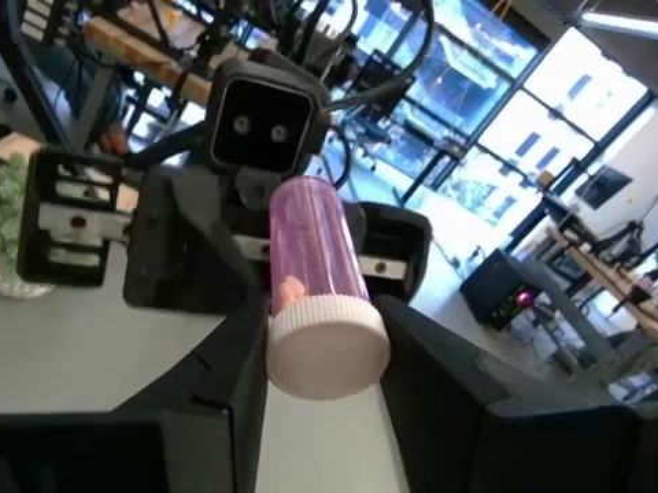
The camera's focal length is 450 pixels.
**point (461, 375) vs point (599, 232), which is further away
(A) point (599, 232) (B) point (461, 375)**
(A) point (599, 232)

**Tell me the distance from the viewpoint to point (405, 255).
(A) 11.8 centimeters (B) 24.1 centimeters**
(B) 24.1 centimeters

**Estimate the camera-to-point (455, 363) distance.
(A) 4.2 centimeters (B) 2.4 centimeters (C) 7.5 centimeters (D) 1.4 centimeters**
(C) 7.5 centimeters

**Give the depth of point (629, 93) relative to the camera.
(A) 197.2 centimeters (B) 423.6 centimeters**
(B) 423.6 centimeters

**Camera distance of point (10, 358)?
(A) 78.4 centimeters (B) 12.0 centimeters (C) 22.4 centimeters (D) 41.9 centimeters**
(D) 41.9 centimeters

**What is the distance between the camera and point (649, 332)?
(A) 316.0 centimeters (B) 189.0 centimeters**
(A) 316.0 centimeters

